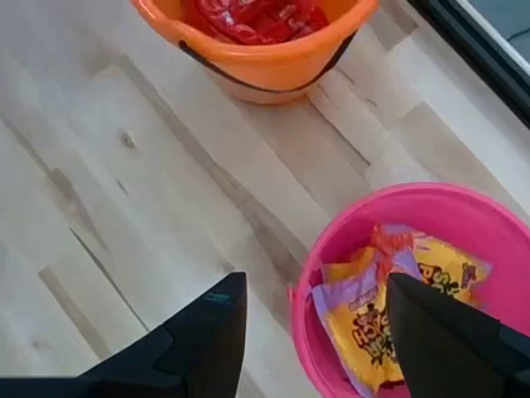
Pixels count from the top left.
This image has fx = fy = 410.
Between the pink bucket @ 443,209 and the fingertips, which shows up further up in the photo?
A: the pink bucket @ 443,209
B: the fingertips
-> A: the pink bucket @ 443,209
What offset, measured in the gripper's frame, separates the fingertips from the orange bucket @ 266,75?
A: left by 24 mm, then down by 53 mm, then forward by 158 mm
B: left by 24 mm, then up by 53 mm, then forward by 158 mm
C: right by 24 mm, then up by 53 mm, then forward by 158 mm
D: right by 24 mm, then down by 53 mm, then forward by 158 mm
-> B: left by 24 mm, then up by 53 mm, then forward by 158 mm
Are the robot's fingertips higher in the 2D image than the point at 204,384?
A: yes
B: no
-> A: yes
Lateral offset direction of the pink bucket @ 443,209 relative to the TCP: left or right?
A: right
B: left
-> A: right
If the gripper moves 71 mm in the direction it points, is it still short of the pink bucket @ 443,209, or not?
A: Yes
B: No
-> A: Yes
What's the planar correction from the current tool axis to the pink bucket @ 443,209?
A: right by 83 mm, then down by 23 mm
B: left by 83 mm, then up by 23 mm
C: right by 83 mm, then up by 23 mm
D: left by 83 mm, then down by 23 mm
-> A: right by 83 mm, then down by 23 mm
